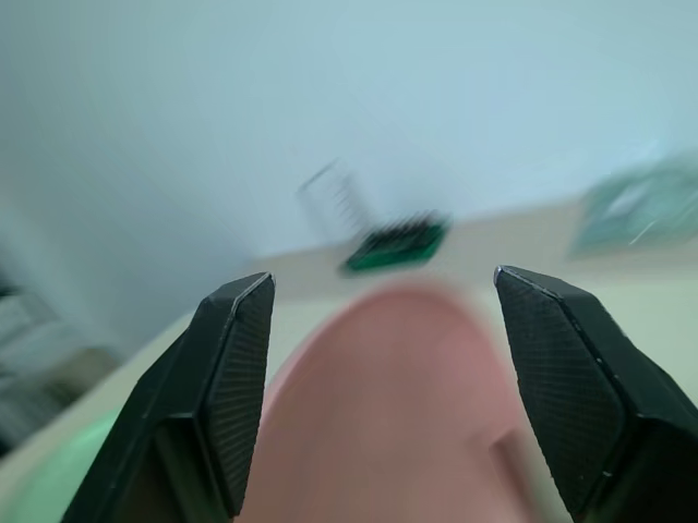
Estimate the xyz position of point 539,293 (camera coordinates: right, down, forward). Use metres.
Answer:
(0.037, 0.006, 0.080)

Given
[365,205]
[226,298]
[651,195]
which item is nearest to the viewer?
[226,298]

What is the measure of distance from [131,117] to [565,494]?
0.999 m

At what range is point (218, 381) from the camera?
62 millimetres

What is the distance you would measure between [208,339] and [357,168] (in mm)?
665

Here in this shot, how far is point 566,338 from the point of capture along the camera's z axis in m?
0.070

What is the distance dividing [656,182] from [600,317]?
48.3 cm

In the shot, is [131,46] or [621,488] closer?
[621,488]

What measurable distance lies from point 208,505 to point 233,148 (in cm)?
80.2

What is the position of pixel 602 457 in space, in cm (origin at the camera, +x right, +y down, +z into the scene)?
(3.8, 2.9, 6.2)

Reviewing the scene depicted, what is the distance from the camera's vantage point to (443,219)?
0.678 m

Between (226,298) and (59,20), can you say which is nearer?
(226,298)

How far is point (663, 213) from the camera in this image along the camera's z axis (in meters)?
0.411

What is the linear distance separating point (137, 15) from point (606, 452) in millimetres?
938

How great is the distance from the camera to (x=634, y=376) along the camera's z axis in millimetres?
61

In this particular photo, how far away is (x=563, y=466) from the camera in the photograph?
7.2 cm

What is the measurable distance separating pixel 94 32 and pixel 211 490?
39.51 inches

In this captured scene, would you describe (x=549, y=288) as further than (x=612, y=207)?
No

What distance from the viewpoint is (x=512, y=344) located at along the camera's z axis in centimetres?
9.5

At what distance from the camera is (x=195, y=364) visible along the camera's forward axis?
6.3cm

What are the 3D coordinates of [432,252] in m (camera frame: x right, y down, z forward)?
(0.125, -0.013, 0.605)

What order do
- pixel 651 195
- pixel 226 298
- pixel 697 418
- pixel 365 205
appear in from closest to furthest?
pixel 697 418 < pixel 226 298 < pixel 651 195 < pixel 365 205

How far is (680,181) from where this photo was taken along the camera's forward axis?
424 millimetres
